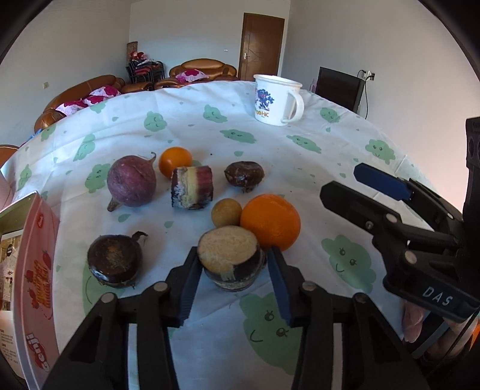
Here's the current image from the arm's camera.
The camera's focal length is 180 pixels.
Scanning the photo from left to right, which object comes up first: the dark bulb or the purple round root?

the purple round root

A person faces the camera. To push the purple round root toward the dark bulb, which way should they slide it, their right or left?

left

